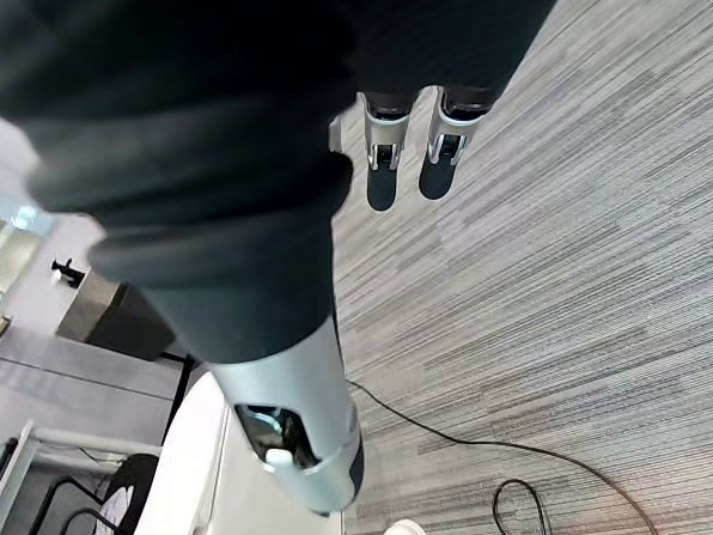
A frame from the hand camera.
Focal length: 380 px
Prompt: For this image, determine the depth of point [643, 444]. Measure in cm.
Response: 57.4 centimeters

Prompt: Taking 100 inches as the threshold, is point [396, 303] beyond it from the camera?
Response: No

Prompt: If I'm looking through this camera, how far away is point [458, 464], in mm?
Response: 767 millimeters

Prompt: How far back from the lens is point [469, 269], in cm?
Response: 95.7 centimeters

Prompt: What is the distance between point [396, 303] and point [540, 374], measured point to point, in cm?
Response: 45.6 centimeters

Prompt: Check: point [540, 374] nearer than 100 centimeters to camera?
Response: Yes

